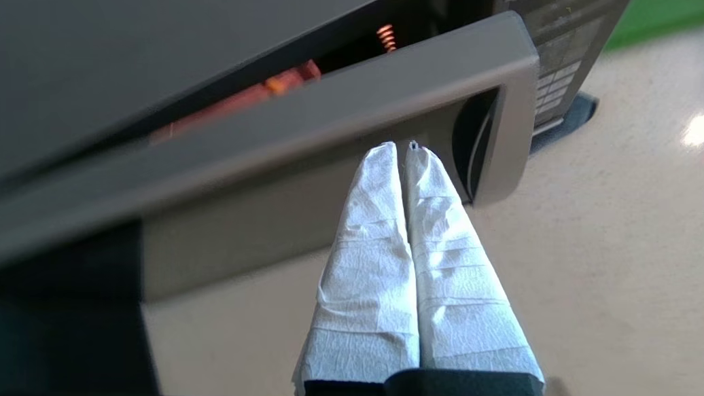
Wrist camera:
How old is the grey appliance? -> The photo doesn't show how old the appliance is, so I can't tell.
Are the camera and the point at pixel (510, 115) separated by more than 48 centimetres? Yes or no? -> no
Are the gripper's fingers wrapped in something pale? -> Yes, the fingers are wrapped in a pale, tape-like material.
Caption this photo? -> Taped gripper fingers near a grey appliance
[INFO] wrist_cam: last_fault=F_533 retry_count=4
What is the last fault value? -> The last fault value is F_533.
